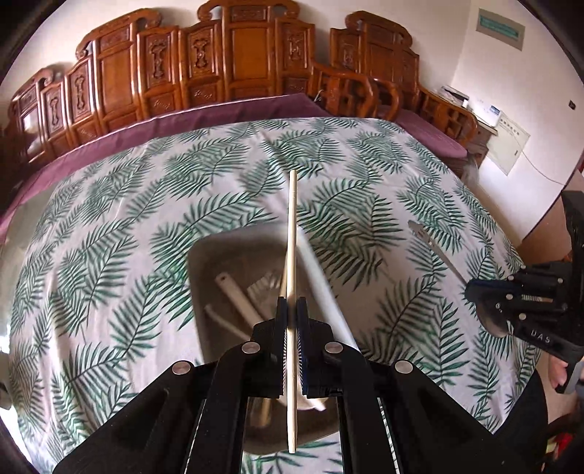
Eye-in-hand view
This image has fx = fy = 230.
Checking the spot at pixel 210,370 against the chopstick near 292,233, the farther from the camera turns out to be the chopstick near 292,233.
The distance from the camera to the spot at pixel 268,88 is 0.952 m.
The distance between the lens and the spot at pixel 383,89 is 0.686 m.
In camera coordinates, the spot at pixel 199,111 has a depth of 0.833 m.
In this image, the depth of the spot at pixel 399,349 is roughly 0.217 m.
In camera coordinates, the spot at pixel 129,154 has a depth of 0.410 m.
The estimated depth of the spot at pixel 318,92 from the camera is 0.927 m.
